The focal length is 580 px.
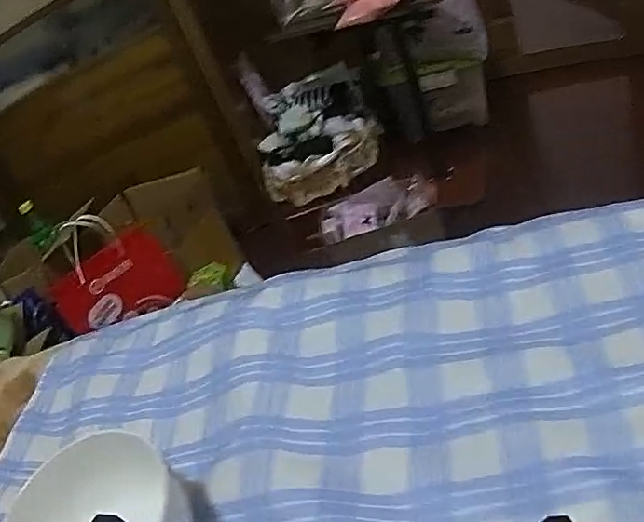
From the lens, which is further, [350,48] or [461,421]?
[350,48]

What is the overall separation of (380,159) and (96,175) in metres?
0.752

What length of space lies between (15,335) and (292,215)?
26.25 inches

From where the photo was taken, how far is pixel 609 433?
0.264m

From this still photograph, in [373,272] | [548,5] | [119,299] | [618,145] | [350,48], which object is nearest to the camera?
[373,272]

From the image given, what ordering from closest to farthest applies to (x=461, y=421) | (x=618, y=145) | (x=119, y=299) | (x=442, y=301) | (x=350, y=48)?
(x=461, y=421) → (x=442, y=301) → (x=119, y=299) → (x=618, y=145) → (x=350, y=48)

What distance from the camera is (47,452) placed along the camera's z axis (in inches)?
16.29

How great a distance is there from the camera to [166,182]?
1295 millimetres

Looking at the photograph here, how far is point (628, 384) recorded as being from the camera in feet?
0.929

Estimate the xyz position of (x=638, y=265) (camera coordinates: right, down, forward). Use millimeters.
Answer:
(213, -5, 348)

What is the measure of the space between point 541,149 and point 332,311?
1203 millimetres

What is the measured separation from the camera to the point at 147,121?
1388 millimetres

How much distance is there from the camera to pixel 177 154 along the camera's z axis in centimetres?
141.9

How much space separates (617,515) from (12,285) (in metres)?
1.178

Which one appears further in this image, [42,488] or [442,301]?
[442,301]

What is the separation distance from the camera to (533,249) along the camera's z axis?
398 millimetres

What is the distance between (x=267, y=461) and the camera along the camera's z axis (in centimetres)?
31.9

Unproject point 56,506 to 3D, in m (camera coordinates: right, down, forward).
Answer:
(-0.174, 0.151, 0.316)

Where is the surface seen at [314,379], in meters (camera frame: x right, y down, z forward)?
(-0.005, 0.078, 0.373)

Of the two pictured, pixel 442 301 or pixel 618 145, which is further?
pixel 618 145

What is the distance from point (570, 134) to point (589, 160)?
6.46 inches

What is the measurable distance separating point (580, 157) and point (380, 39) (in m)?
0.609

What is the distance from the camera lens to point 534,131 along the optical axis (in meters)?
1.513
